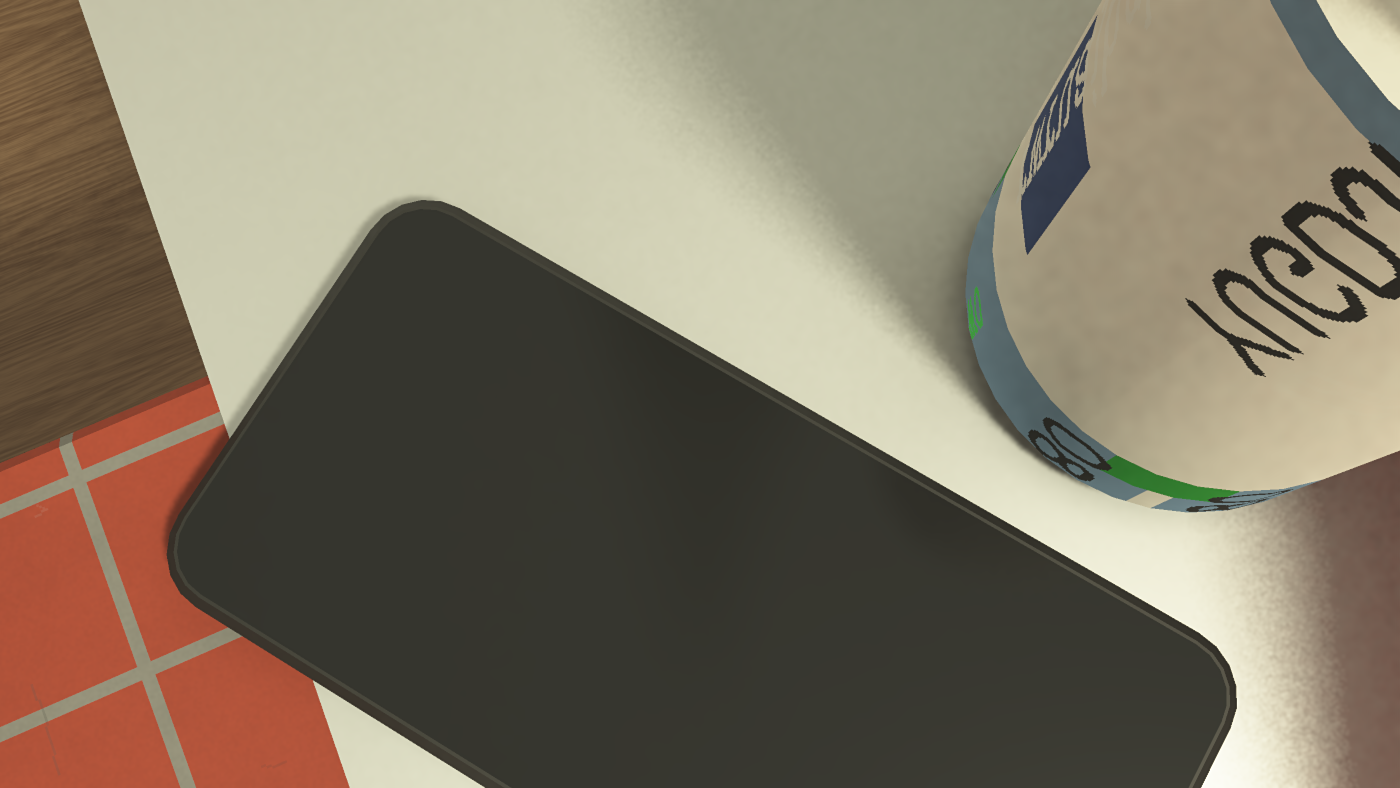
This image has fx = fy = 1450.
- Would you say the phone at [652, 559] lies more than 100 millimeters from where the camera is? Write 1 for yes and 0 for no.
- 1
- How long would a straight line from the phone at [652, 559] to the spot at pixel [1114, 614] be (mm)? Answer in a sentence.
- It comes to 65 millimeters.
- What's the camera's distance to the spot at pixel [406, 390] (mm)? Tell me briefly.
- 208 millimeters or so.
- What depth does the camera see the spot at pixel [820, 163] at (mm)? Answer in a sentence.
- It's 224 millimeters away.
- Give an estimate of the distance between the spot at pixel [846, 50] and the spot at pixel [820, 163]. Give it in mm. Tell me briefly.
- Close to 19 millimeters.
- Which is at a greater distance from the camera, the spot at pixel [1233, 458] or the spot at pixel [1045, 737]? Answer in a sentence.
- It's the spot at pixel [1045, 737].
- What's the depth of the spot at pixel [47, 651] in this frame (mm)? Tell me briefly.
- Around 208 millimeters.
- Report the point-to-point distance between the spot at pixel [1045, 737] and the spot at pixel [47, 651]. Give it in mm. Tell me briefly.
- approx 142 millimeters
